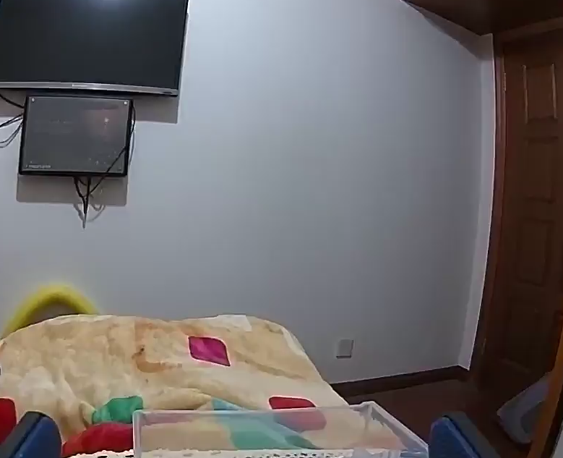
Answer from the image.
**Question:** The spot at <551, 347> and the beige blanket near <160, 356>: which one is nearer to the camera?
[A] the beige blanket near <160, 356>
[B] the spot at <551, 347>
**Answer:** A

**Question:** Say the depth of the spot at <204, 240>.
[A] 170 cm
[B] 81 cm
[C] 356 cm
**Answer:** A

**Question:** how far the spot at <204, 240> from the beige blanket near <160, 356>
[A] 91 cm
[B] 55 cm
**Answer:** A

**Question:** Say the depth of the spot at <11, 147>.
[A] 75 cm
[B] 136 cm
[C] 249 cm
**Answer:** B

